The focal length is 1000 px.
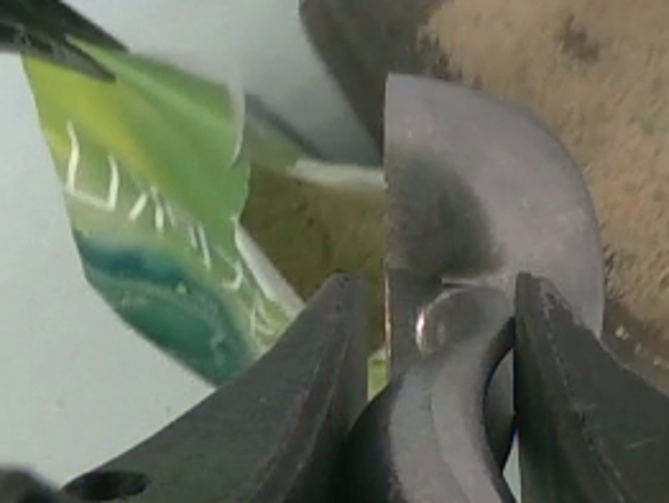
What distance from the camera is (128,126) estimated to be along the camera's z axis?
359mm

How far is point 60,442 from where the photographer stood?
575mm

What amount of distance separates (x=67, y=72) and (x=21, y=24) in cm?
5.5

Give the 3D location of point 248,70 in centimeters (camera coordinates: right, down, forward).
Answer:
(-5.3, -11.4, 63.2)

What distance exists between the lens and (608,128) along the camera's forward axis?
0.594 metres

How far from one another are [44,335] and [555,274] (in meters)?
0.473

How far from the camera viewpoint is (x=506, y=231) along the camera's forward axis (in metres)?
0.168

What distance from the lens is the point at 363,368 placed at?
126 millimetres

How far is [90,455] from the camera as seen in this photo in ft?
1.873

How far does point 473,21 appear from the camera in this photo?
622 mm

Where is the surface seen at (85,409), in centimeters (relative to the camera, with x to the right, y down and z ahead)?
(-13.6, 8.7, 57.8)

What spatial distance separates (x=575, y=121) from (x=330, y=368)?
0.520 meters

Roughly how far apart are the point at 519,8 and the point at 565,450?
57.3 cm

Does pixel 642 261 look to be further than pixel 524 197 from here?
Yes

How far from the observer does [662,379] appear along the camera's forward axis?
0.452 meters

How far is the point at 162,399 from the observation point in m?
0.576

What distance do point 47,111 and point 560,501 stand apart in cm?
33.1

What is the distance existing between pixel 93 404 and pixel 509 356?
47.7 centimetres

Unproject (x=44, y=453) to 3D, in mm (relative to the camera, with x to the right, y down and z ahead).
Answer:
(-156, 109, 574)
